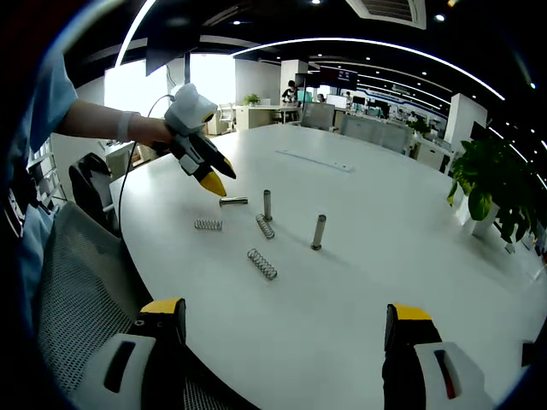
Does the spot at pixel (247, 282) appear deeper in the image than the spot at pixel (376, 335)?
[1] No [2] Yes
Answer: 2
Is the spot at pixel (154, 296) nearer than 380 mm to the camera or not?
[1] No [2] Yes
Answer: 2
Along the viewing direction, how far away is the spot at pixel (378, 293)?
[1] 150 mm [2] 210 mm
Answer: 2
